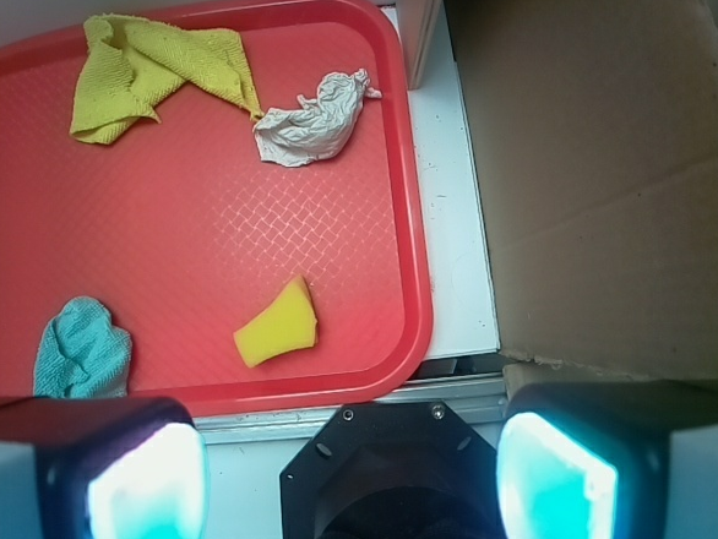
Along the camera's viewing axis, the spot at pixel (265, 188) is 11.9in out.
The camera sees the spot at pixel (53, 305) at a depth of 11.3in.
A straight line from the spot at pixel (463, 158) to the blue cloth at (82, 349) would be 12.3in long.
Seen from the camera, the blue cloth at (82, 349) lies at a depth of 10.6in.
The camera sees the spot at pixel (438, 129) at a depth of 12.4in.
